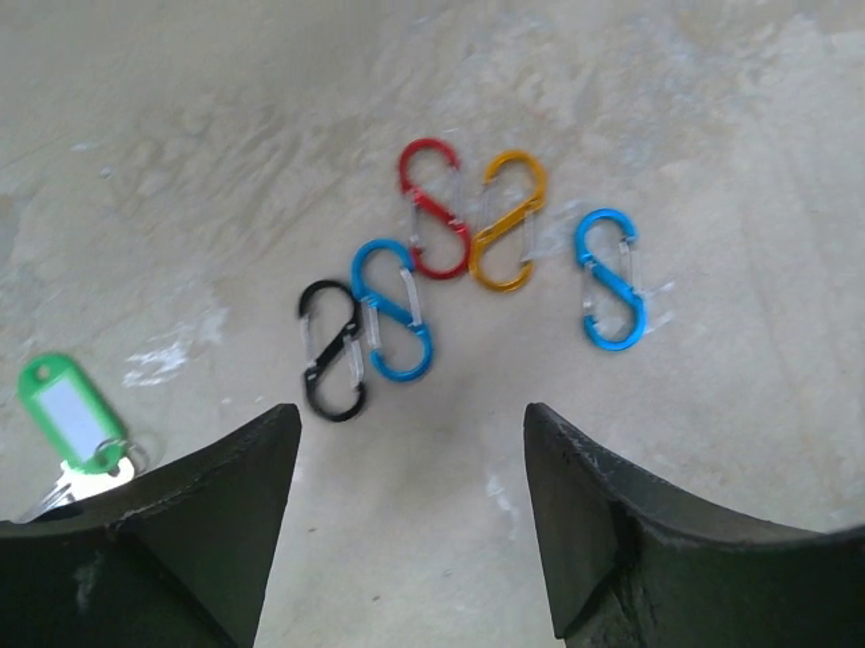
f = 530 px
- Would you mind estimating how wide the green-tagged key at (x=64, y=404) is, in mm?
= 24
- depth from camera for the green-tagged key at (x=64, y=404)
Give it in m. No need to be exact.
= 0.19
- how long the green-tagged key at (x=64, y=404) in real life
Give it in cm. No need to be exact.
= 5
